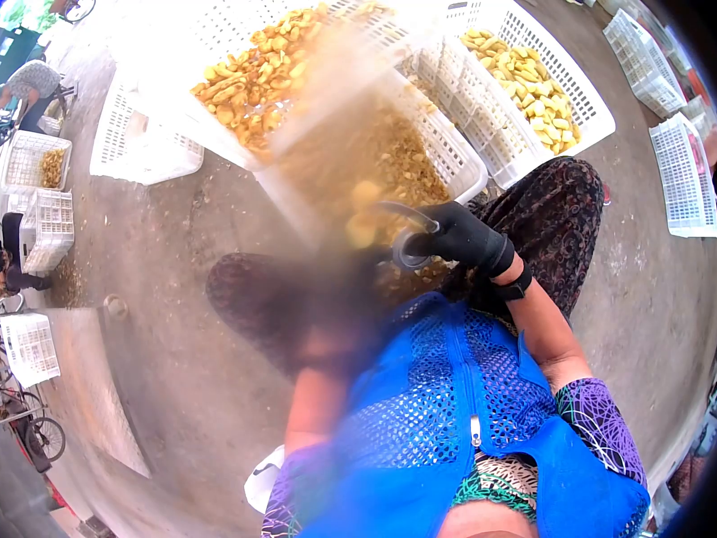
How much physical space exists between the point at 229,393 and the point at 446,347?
2.691ft

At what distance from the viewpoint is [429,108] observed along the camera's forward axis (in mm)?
452

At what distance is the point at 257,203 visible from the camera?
2.552 feet

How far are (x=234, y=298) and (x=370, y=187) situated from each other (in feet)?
0.797

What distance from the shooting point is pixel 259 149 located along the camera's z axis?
45.7cm

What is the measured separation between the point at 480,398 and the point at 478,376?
27 mm

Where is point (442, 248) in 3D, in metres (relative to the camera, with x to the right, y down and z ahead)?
(0.102, -0.025, 0.323)

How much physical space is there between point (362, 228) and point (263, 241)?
0.568 meters

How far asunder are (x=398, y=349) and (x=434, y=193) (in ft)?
1.418

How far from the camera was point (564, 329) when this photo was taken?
276 millimetres

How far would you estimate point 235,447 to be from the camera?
0.833 m

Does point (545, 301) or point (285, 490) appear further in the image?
point (545, 301)

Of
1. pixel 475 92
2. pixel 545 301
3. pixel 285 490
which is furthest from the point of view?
pixel 475 92

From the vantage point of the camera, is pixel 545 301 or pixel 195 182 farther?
pixel 195 182

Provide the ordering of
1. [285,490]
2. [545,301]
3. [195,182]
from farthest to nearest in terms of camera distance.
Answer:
[195,182], [545,301], [285,490]

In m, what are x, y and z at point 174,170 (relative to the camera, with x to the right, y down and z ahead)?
(-0.623, -0.349, 0.755)

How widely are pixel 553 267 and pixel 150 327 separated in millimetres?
1231

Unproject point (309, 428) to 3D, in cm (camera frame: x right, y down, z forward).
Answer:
(-6.2, 21.8, 32.8)

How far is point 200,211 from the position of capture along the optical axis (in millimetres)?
796

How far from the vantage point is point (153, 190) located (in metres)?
0.814

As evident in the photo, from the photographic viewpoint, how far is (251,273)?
0.380m

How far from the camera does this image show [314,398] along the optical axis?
1.096 ft
